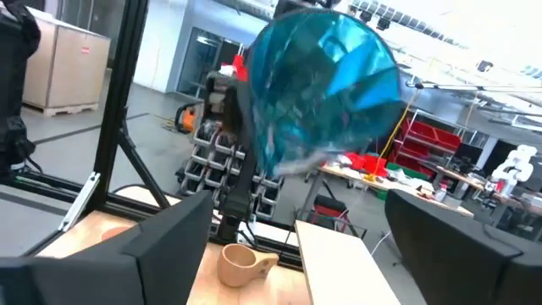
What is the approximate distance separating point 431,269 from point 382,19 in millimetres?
4781

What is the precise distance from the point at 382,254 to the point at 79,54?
4.419 m

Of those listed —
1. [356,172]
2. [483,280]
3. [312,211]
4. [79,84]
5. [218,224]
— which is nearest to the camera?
[483,280]

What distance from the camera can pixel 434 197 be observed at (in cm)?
264.1

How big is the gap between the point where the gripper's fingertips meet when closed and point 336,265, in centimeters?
54.9

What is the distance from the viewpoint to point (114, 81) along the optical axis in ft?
2.116

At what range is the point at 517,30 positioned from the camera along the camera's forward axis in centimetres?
376.7

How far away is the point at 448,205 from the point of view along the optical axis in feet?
8.480

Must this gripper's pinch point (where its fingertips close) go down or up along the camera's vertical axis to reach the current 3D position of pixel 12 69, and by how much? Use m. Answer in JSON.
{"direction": "up", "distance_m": 0.211}

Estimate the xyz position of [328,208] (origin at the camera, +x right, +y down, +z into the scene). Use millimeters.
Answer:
(582, 568, 2839)

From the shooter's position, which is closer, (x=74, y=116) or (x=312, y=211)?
(x=312, y=211)

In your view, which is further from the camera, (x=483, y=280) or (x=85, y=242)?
(x=85, y=242)

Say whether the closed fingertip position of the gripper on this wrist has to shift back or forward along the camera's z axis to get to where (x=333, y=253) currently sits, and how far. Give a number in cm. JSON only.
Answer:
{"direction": "forward", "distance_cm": 52.5}

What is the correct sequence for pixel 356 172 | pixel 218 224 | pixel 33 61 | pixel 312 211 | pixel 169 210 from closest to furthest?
pixel 169 210 → pixel 218 224 → pixel 356 172 → pixel 312 211 → pixel 33 61

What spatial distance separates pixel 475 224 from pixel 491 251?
0.046 ft

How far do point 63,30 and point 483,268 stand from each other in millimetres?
4370

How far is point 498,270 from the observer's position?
5.9 cm

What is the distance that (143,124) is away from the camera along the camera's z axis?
4217mm

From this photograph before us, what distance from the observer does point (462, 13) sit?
3.760 m

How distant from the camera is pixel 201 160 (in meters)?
2.355

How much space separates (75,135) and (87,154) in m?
0.573

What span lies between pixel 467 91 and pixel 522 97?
2.583ft

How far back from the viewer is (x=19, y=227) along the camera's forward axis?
1607 millimetres

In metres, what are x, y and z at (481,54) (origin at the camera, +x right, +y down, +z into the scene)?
(3.263, -1.549, 4.220)

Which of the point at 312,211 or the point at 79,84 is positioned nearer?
the point at 312,211

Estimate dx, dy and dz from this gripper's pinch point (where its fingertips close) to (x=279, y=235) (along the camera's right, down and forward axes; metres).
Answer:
(0.015, 0.250, 0.787)

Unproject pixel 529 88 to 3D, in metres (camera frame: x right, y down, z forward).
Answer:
(4.153, -1.056, 4.373)
